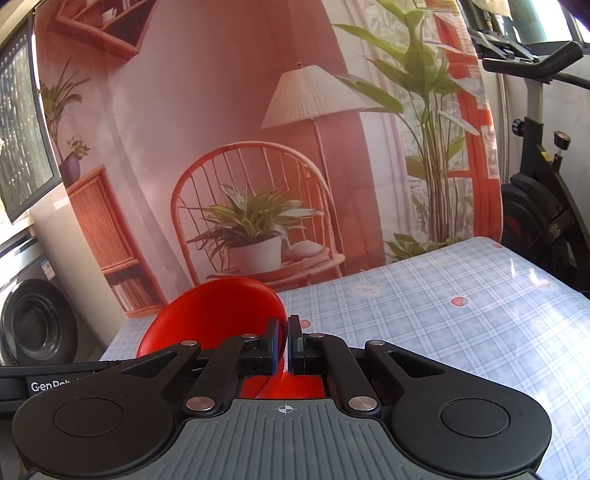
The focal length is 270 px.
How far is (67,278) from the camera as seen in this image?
1182 mm

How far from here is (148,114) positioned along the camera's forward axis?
22.17 inches

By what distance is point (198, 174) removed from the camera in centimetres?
63.4

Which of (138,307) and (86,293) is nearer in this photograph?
(138,307)

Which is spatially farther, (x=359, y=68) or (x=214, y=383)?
(x=359, y=68)

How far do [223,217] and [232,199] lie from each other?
5.2 cm

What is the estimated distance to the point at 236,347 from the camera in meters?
0.089

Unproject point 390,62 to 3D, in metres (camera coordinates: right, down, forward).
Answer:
(0.258, -0.461, 0.495)

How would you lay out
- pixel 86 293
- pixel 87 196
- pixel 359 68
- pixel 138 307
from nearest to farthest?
1. pixel 359 68
2. pixel 87 196
3. pixel 138 307
4. pixel 86 293

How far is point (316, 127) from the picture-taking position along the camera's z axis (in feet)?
1.901

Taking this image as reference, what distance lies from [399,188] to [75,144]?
917 millimetres

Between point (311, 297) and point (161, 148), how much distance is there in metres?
0.506

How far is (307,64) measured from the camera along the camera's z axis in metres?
0.509

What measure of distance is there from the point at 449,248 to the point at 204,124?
630 millimetres

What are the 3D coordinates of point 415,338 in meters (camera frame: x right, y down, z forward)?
(0.196, 0.119, 0.359)

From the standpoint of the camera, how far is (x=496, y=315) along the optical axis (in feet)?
1.067

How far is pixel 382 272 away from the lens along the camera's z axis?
1.788 ft

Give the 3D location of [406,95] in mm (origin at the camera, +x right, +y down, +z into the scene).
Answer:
(299, -388, 531)

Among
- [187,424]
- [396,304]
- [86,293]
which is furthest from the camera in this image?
[86,293]

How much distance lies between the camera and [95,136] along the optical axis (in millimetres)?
579

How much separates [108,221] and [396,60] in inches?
34.81

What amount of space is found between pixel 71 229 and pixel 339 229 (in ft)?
4.116

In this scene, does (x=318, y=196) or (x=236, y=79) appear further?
(x=318, y=196)
